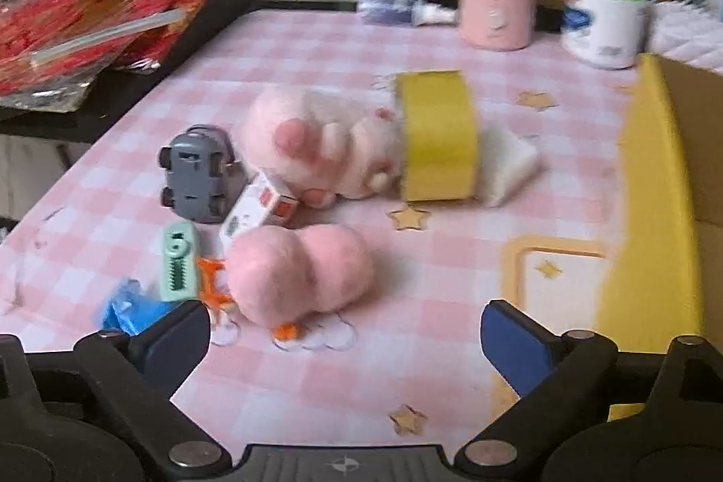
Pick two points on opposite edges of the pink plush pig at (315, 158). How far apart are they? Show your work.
Real span: about 7.2 cm
Edges: (304, 201), (332, 96)
Span in pixels = sqrt((332 - 304)^2 + (201 - 96)^2) = 109 px
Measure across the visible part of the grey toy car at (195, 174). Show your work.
Real span: about 5.3 cm
Edges: (166, 176), (243, 171)
Span in pixels = sqrt((243 - 166)^2 + (176 - 171)^2) = 77 px
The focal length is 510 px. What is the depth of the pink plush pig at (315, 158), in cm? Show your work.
Depth = focal length * real span / span in pixels = 510 * 7.2 / 109 = 33.7 cm
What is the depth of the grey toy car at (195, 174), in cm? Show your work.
Depth = focal length * real span / span in pixels = 510 * 5.3 / 77 = 35.1 cm
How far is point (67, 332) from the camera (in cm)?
27.7
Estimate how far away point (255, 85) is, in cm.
50.3
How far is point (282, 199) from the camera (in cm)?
29.3
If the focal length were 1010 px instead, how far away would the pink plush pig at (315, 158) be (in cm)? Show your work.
Depth = focal length * real span / span in pixels = 1010 * 7.2 / 109 = 66.7 cm
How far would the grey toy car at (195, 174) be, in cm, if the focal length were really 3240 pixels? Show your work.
Depth = focal length * real span / span in pixels = 3240 * 5.3 / 77 = 223.0 cm
